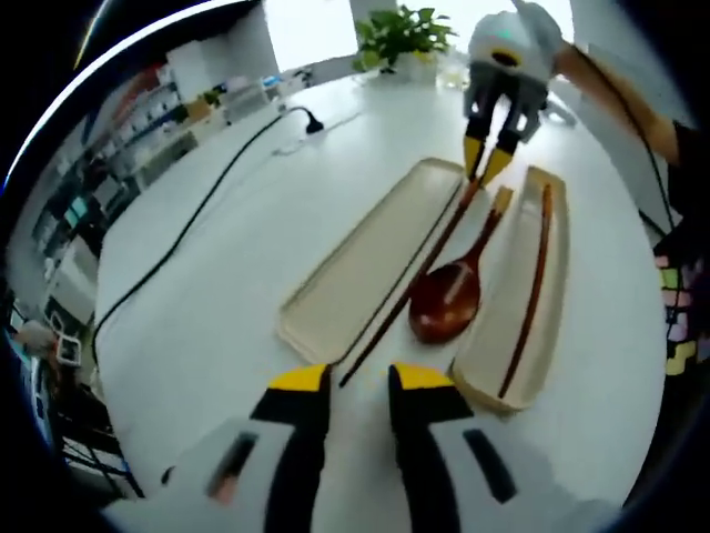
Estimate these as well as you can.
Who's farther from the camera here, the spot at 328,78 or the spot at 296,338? spot at 328,78
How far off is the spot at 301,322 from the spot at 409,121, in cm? 38.2
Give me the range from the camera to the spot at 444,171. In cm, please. 23.6
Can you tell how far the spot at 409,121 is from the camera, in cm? 35.7
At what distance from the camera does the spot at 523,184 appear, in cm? 19.4
